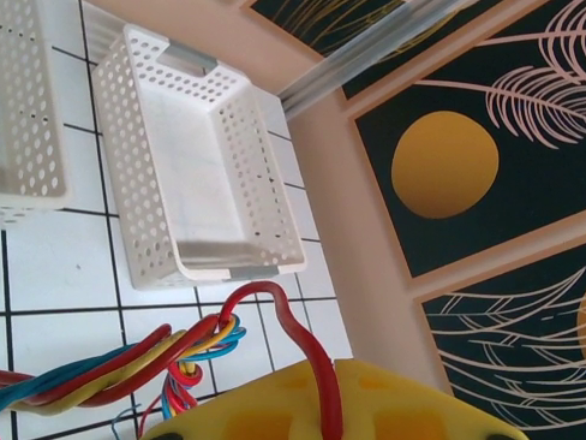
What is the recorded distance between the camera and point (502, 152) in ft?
2.314

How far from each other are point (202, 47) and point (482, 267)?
0.557 metres

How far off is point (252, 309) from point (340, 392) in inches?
21.72

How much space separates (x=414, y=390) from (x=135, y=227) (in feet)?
1.488

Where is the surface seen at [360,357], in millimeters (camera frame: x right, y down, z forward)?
(117, 235, 813)

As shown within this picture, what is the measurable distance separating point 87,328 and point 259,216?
276 millimetres

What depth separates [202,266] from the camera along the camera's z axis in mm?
580

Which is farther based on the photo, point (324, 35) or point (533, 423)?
point (324, 35)

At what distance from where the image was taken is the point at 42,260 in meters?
0.434

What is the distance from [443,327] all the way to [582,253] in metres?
0.231

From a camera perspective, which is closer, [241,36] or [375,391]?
[375,391]

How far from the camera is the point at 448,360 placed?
28.60 inches

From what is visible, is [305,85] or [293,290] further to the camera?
[305,85]

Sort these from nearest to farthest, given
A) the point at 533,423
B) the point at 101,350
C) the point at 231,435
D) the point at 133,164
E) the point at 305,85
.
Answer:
the point at 231,435 → the point at 101,350 → the point at 133,164 → the point at 533,423 → the point at 305,85

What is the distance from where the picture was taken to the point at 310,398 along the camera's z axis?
0.248 feet

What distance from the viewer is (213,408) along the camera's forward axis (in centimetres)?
7.3

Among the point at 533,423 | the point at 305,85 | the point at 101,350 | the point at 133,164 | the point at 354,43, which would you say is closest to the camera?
the point at 101,350

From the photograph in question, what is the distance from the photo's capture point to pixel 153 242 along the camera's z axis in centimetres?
47.0

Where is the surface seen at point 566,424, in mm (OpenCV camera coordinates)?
(369, 277, 622)

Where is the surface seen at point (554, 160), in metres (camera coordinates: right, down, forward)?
(0.376, -0.086, 0.658)

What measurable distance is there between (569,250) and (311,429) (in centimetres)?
68.7

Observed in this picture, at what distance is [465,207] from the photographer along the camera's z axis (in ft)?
2.408

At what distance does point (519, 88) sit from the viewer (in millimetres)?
696
